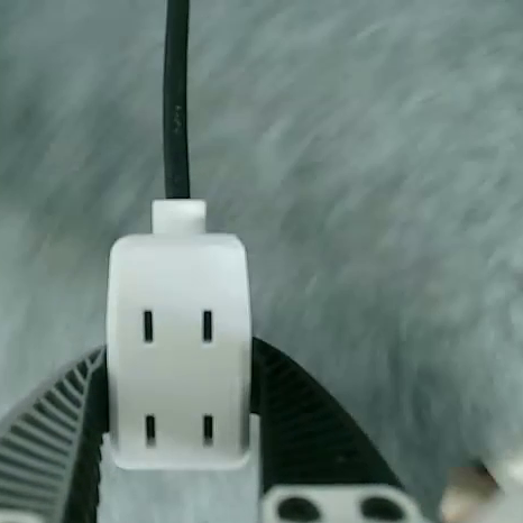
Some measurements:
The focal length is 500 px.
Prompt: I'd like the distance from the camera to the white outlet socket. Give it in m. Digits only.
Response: 0.107

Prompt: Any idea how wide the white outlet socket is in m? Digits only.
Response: 0.031

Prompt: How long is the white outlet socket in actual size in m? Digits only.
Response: 0.059

